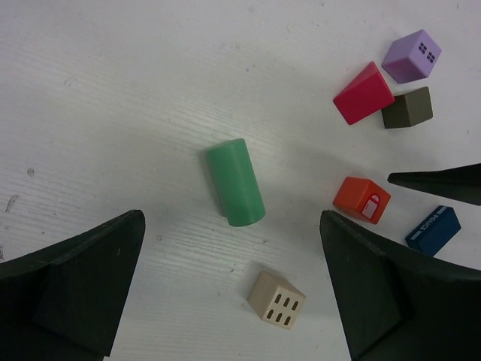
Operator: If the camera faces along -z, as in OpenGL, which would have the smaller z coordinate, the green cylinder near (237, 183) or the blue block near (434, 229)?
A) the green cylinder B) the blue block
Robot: B) the blue block
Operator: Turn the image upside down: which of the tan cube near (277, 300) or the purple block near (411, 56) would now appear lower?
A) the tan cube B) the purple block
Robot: B) the purple block
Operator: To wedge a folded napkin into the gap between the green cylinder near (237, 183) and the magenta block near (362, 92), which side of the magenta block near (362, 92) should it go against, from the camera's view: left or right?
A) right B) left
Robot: B) left
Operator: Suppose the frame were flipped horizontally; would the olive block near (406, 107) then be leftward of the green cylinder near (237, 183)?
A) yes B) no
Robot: A) yes
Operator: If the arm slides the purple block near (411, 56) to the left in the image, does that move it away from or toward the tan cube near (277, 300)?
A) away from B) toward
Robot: B) toward
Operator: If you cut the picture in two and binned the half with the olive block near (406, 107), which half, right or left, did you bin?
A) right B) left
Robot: A) right
